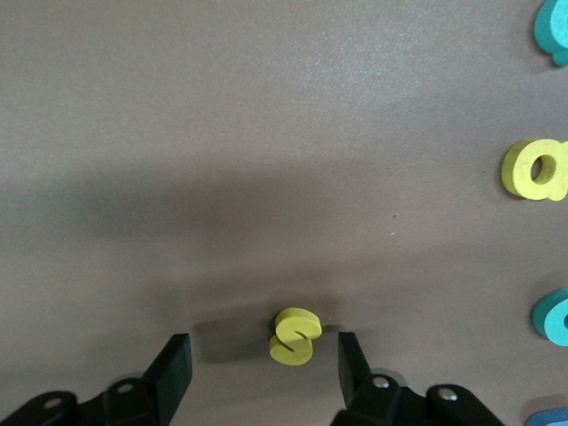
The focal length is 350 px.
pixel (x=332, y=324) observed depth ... 15.5 centimetres
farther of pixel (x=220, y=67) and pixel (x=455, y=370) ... pixel (x=455, y=370)
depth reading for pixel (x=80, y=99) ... 13.0 centimetres
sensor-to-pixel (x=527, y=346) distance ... 16.1 centimetres
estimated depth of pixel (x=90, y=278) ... 14.7 centimetres
